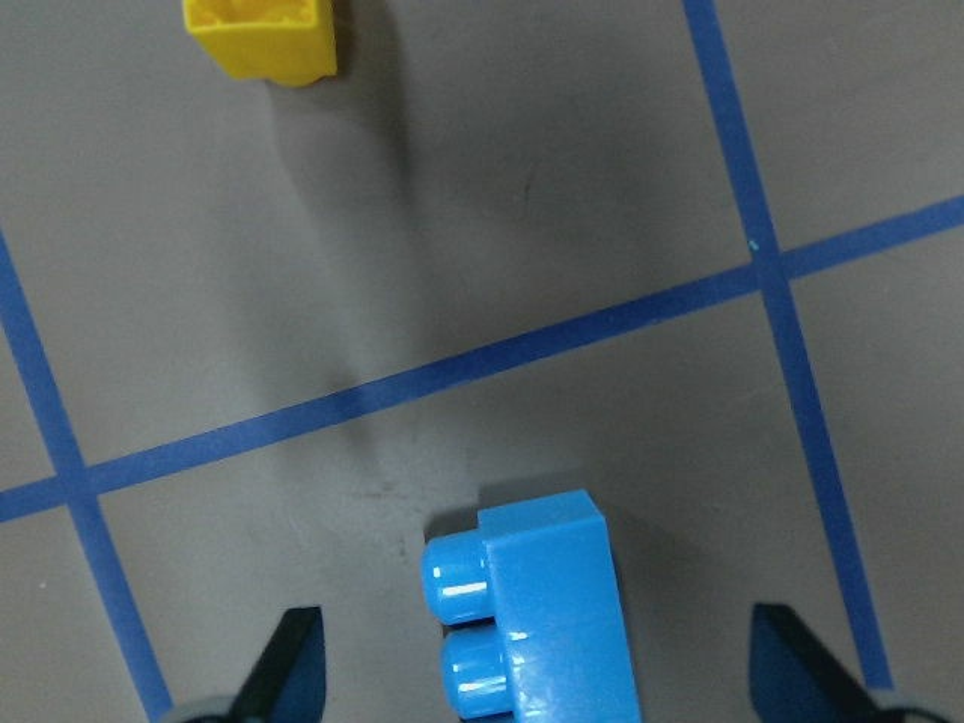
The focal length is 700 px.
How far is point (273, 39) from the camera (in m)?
0.177
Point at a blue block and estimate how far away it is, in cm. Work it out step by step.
Pixel: (539, 655)
Edges: (448, 636), (620, 604)
Apparent size = √((620 − 448)² + (636 − 604)²) = 175 px
True size ≈ 5.7 cm
Depth = focal length × true size / apparent size = 700 × 5.7 / 175 = 22.8 cm
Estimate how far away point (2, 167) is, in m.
0.215
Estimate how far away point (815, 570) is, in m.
0.244
